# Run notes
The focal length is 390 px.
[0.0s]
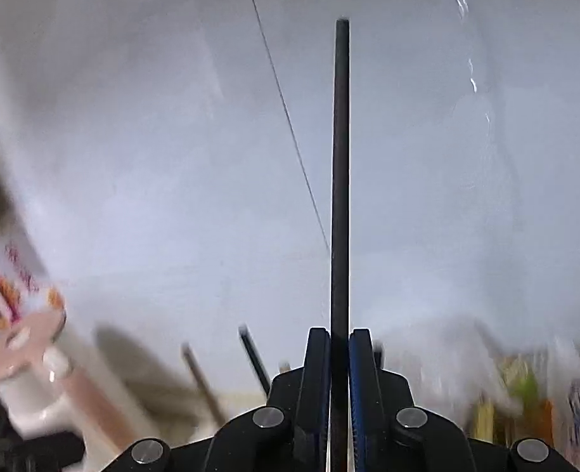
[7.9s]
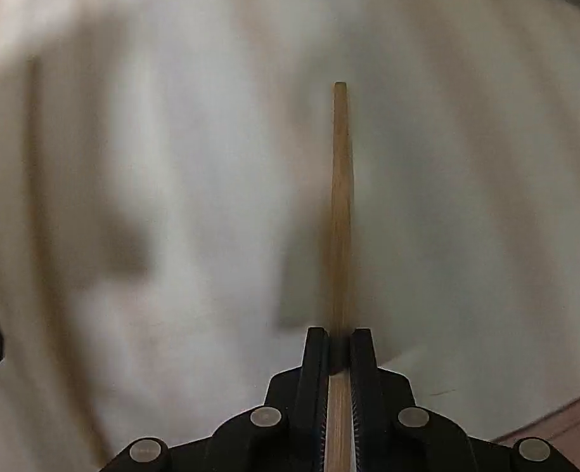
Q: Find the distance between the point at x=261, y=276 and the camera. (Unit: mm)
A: roughly 133 mm
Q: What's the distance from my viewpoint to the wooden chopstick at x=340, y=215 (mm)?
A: roughly 129 mm
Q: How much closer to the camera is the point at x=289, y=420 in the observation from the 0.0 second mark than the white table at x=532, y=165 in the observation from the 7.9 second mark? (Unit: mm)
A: 37 mm
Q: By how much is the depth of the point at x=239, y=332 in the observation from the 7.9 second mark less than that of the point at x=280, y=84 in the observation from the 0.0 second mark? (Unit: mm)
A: 125 mm
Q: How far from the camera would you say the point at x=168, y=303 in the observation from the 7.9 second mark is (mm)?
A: roughly 138 mm
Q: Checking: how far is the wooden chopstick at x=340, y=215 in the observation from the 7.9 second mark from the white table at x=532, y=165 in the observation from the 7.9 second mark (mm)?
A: roughly 72 mm
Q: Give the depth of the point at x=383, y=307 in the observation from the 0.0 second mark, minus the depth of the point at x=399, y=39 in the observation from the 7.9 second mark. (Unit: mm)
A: 196 mm
